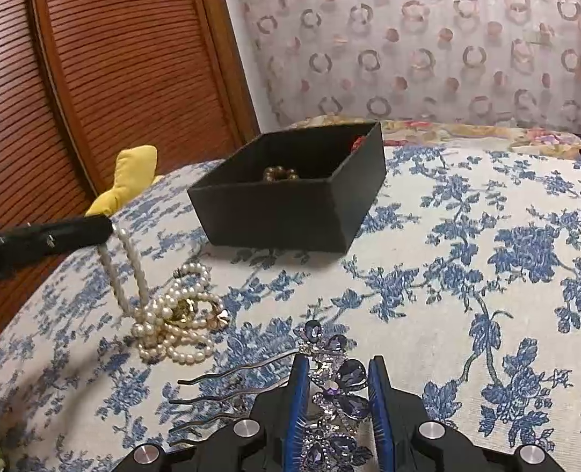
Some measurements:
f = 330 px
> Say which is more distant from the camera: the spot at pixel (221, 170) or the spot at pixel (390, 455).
spot at pixel (221, 170)
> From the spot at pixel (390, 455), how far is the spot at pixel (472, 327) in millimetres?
110
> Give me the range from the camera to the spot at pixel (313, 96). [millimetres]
2165
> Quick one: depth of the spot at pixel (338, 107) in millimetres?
2134
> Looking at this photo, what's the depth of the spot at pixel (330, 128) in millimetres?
309
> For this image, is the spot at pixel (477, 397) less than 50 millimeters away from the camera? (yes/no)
no
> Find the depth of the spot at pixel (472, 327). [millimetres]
147
